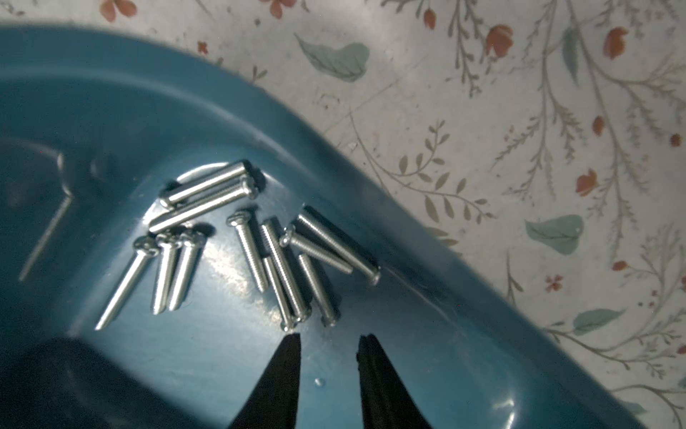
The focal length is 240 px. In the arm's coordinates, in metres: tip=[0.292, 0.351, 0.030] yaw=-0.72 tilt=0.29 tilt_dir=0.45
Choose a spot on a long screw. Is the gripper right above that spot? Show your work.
Long screw: at (372, 273)
Spot straight below the gripper: (331, 319)
Gap right in the picture: about 0.019 m
Gap up in the picture: about 0.022 m
Picture right, in the arm's axes = (cos(yaw), sin(yaw)) = (cos(-0.72), sin(-0.72)) = (0.752, -0.659)
Picture up, in the arm's axes = (-sin(yaw), cos(yaw)) = (0.659, 0.752)
Move = gap right * picture right + gap up * picture up = 0.019 * (0.752, -0.659) + 0.022 * (0.659, 0.752) = (0.029, 0.004) m
Target = tip + move = (0.292, 0.351) + (0.029, 0.004) = (0.321, 0.355) m
Distance to move = sqrt(0.029^2 + 0.004^2) = 0.029 m
Lined up (within 0.02 m)? 0.029 >= 0.02, so no
